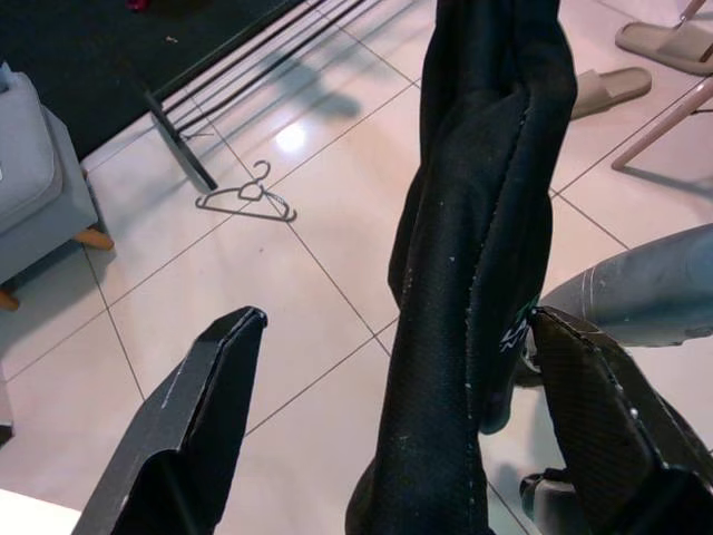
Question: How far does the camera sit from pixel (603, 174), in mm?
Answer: 1094

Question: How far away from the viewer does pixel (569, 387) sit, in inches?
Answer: 3.5

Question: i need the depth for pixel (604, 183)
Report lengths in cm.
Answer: 108.4

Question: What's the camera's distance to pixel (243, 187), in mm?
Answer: 1238

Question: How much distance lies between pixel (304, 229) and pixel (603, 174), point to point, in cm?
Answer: 74.7

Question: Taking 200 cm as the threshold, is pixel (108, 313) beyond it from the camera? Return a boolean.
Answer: False

